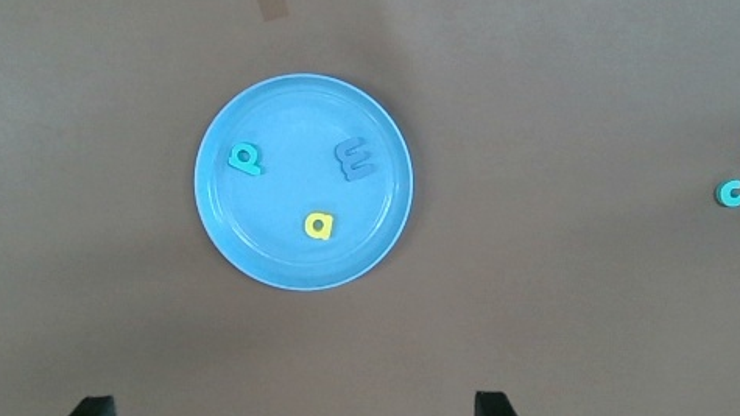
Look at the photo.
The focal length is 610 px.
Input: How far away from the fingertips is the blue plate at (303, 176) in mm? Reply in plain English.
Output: It measures 407 mm.
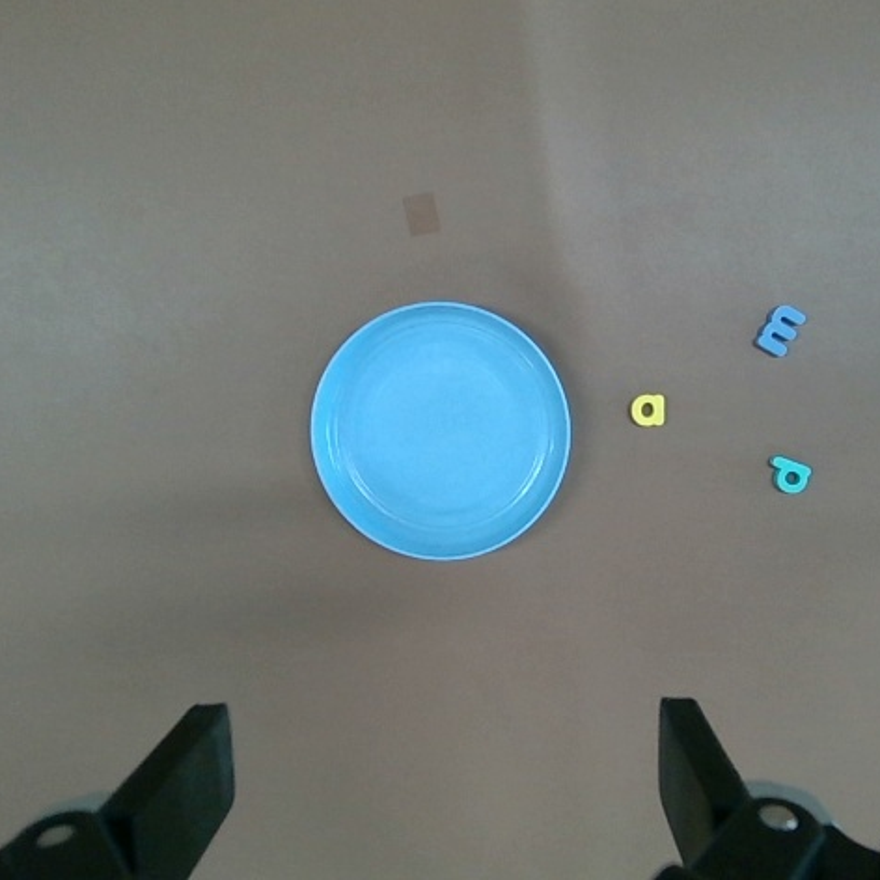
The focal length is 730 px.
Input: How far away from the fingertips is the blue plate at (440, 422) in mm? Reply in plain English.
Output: It measures 412 mm.
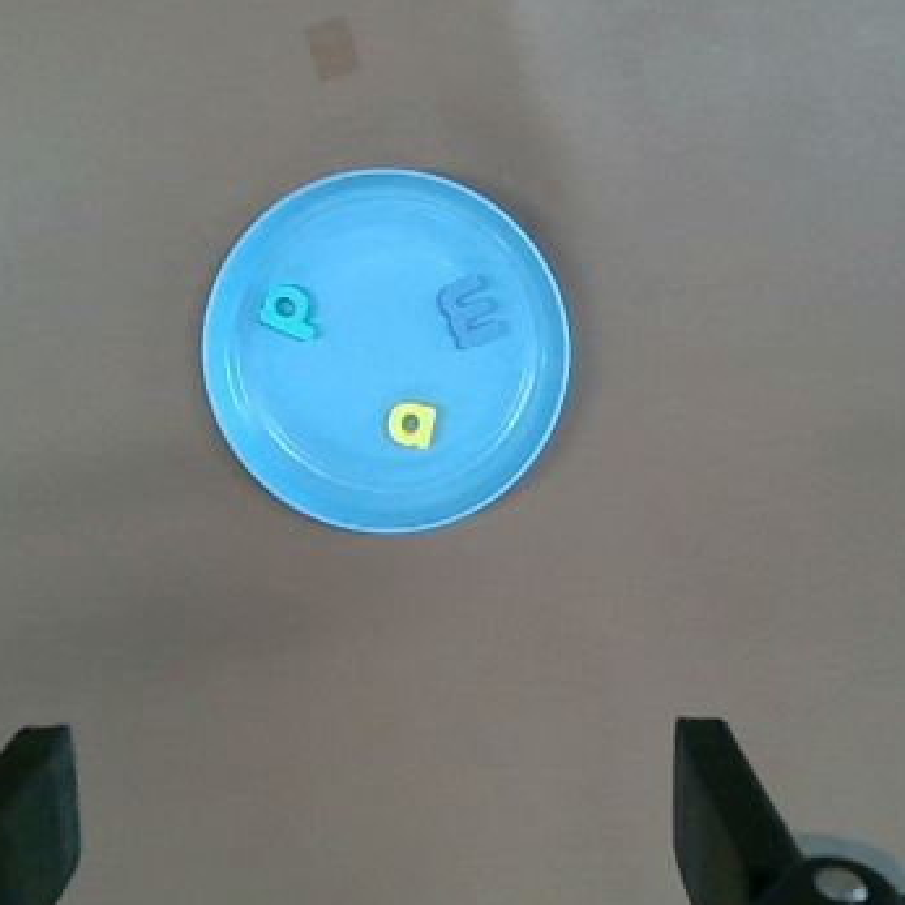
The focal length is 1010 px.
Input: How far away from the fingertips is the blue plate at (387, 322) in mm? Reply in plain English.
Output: It measures 406 mm.
